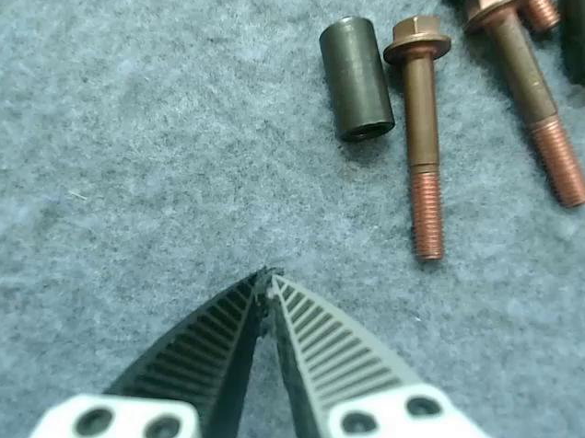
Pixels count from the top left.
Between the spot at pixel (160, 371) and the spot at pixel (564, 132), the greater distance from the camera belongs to the spot at pixel (564, 132).
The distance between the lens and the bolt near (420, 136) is 13 cm.
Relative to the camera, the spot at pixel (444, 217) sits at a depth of 13 cm.
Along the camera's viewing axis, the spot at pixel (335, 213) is 14 cm out.
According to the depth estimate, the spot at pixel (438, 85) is 14 cm from the camera.
